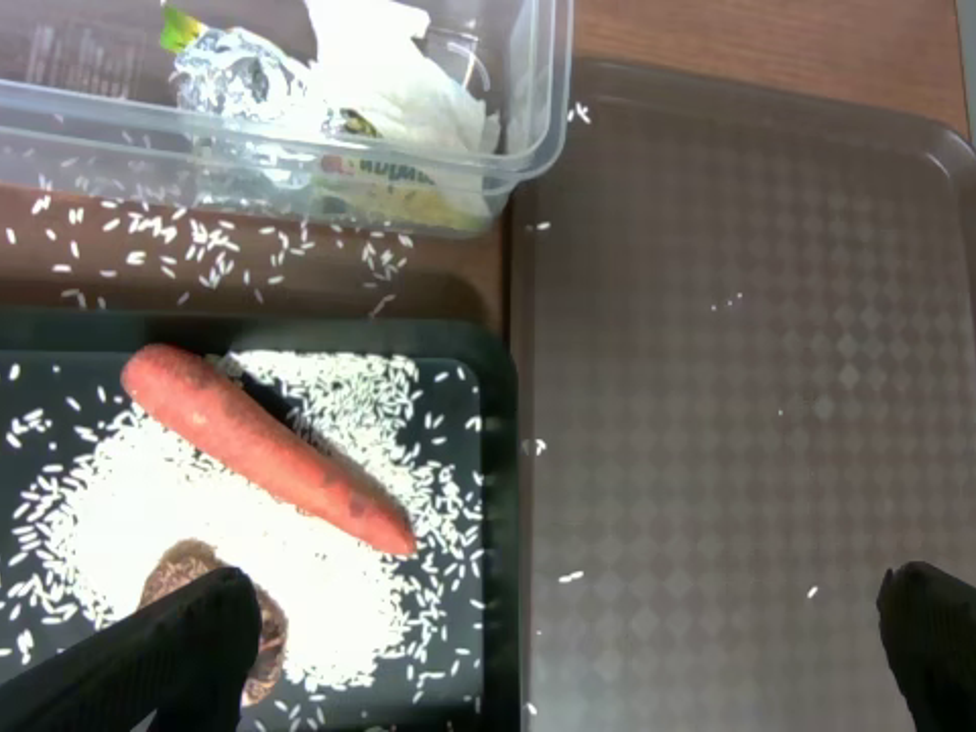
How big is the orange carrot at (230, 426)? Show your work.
True span ~ 13.2 cm
Edge pixels: (132, 356), (406, 554)
Apparent span = sqrt((406 - 132)**2 + (554 - 356)**2) = 338 px
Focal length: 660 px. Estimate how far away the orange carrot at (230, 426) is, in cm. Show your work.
Distance from the camera = focal length * true span / apparent span = 660 * 13.2 / 338 = 25.8 cm
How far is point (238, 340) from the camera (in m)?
0.27
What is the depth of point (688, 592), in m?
0.32
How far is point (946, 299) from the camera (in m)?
0.39
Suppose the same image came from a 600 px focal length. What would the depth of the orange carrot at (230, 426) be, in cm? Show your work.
Distance from the camera = focal length * true span / apparent span = 600 * 13.2 / 338 = 23.4 cm
